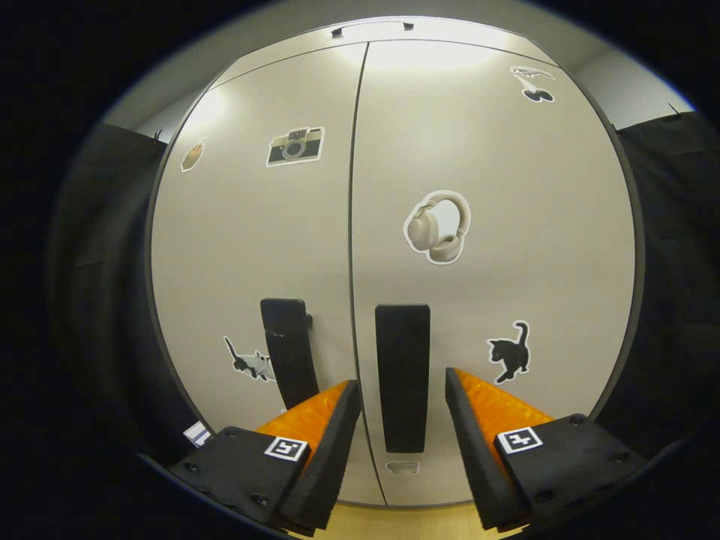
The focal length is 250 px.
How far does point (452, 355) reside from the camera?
15.8cm

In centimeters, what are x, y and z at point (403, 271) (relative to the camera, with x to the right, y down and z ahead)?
(2.9, 0.1, 16.2)

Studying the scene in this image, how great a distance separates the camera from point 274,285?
0.600ft

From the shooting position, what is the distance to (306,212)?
17.5cm

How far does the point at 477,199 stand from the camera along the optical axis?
0.487 ft

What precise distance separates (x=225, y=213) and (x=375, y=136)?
5.89 inches

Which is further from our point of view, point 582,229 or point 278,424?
point 582,229

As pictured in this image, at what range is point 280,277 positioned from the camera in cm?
18.1

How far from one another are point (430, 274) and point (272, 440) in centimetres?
14.5

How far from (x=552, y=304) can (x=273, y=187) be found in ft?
0.810

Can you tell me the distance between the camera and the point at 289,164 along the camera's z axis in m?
0.177

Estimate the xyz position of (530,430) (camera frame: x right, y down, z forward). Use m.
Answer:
(0.060, 0.069, 0.053)

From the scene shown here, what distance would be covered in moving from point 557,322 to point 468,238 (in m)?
0.109

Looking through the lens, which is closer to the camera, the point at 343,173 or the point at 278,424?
the point at 278,424

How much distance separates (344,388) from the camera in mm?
136

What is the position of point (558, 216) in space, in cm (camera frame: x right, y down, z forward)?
(15.0, -4.9, 13.4)

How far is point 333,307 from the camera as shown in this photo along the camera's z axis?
174 millimetres

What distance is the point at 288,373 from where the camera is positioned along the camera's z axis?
5.69 inches

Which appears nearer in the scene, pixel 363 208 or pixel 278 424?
pixel 278 424

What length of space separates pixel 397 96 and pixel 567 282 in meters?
0.227

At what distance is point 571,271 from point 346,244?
17.8 centimetres
